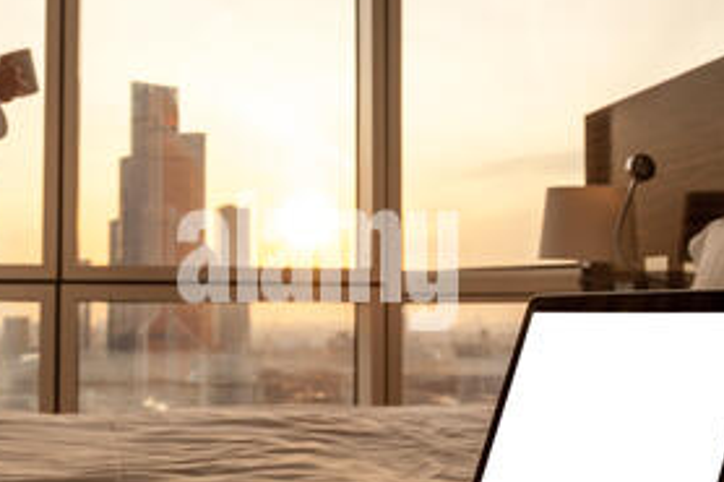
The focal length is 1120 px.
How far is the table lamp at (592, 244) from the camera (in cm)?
315.4
